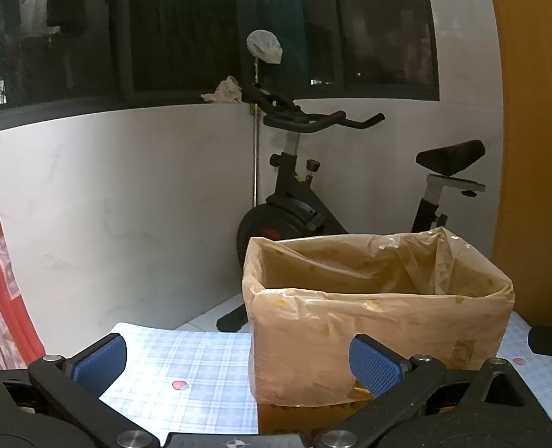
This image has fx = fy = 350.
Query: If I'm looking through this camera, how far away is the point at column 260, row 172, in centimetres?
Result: 174.9 cm
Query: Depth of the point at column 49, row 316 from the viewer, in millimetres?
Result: 988 mm
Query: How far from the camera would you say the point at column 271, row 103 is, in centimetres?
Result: 127.6 cm
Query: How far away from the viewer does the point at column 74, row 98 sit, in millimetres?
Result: 1093 mm
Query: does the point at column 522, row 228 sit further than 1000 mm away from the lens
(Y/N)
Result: N
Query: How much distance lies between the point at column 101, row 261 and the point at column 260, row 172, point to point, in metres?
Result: 0.906 m
